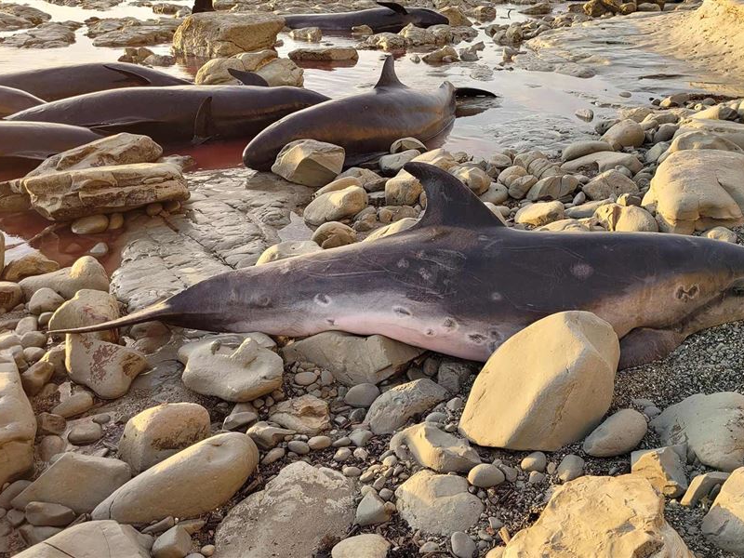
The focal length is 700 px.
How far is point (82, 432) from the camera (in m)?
3.361
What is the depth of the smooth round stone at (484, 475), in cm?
283.2
